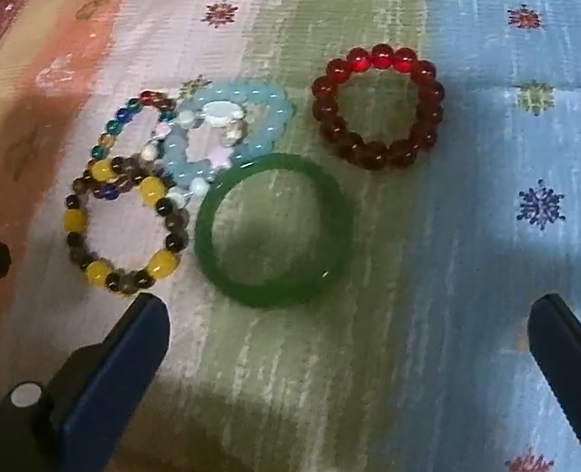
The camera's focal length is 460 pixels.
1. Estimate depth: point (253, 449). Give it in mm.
About 183 mm.
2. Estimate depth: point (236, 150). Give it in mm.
About 227 mm.
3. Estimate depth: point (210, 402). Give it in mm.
About 195 mm.
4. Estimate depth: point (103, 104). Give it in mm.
About 274 mm.
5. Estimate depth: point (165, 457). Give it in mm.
About 191 mm.
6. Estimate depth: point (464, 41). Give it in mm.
About 219 mm.
